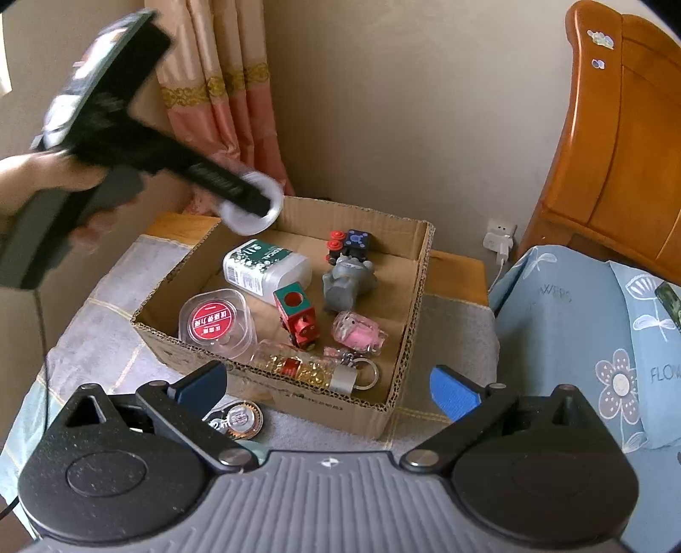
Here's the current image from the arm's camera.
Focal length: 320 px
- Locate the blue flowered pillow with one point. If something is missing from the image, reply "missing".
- (596, 332)
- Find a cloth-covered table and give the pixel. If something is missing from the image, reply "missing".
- (102, 336)
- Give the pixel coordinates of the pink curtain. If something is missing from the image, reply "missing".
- (221, 98)
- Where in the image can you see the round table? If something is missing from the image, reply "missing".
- missing
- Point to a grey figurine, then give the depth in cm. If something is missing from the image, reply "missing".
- (349, 283), 31 cm
